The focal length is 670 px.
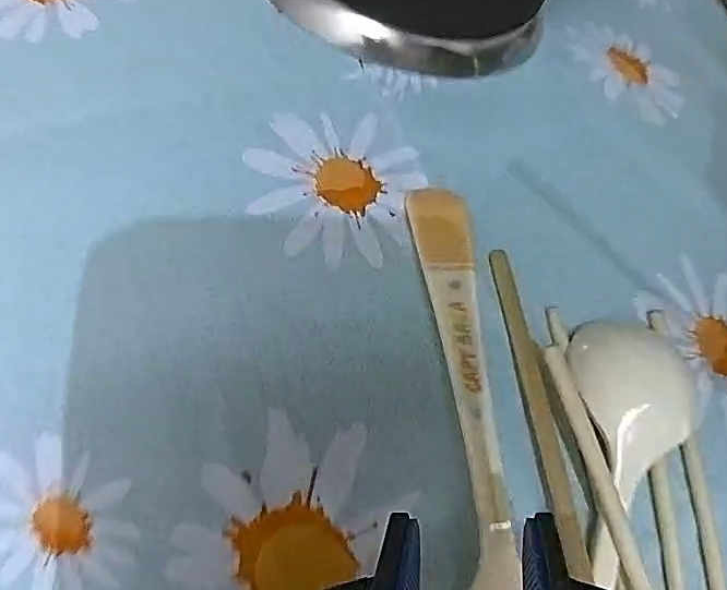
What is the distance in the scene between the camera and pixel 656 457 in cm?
16.1

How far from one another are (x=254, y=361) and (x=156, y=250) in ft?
0.13

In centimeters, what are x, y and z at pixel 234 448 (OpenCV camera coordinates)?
(-3.0, 3.4, 14.7)

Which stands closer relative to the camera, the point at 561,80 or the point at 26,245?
the point at 26,245

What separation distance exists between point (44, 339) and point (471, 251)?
0.11m

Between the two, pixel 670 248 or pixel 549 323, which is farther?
pixel 670 248

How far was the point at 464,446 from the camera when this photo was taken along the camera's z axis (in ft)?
0.53

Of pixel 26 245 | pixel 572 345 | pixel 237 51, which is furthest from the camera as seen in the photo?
pixel 237 51

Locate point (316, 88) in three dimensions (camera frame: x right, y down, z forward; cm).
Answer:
(-1.6, -6.5, 20.7)

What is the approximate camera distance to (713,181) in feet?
0.81

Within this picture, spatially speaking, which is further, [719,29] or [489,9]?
[719,29]

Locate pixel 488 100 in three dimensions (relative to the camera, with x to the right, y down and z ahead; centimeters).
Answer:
(4.2, -6.9, 22.7)

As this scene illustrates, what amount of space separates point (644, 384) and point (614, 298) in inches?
1.57

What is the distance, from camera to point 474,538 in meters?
0.15

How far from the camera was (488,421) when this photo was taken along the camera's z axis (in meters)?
0.17

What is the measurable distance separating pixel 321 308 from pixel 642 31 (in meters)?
0.23

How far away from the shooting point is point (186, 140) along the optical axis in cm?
18.4

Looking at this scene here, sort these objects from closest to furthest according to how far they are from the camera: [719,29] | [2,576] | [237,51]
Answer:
[2,576] → [237,51] → [719,29]

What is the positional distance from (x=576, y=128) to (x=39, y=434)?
201 mm

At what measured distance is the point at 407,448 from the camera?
15.9cm

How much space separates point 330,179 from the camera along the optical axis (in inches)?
7.52

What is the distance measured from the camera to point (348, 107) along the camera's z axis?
0.678 ft

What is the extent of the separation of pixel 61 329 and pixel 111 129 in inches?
2.45
